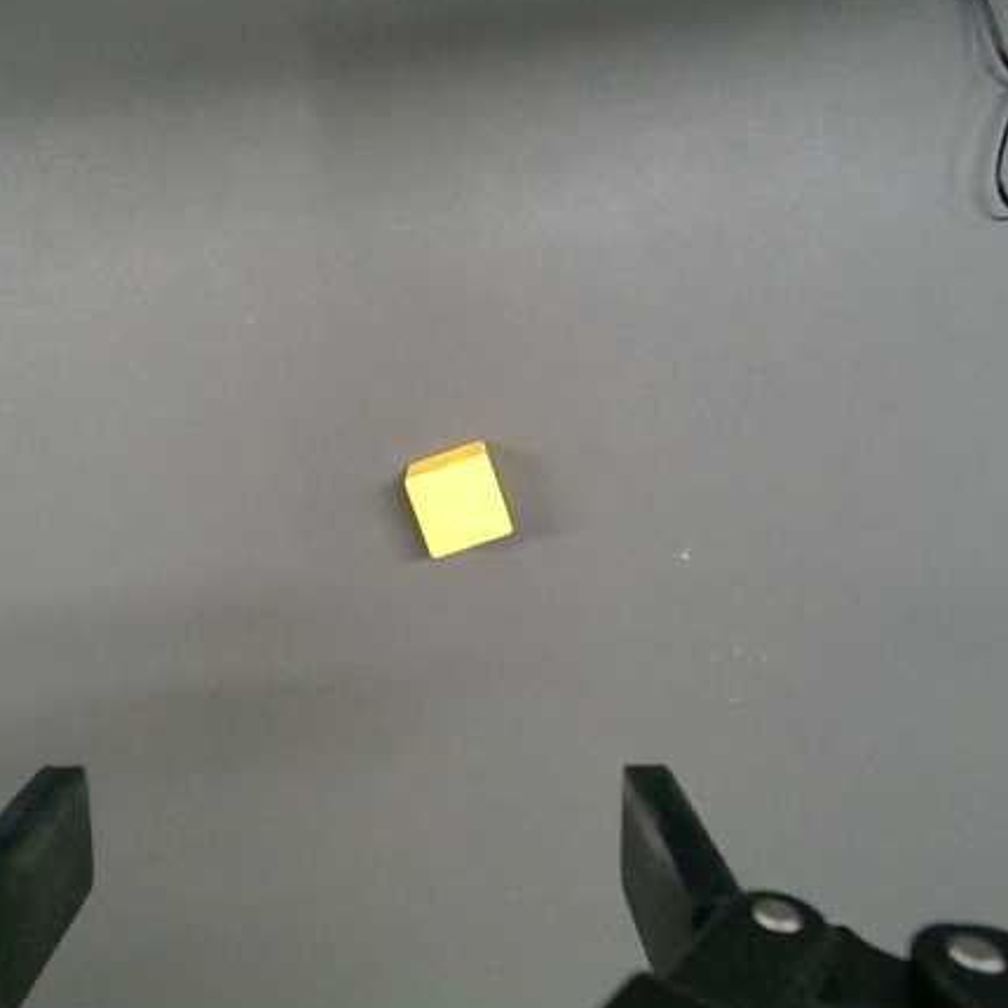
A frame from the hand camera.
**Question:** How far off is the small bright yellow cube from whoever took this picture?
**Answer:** Roughly 526 millimeters.

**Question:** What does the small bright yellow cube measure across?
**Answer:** Roughly 50 millimeters.

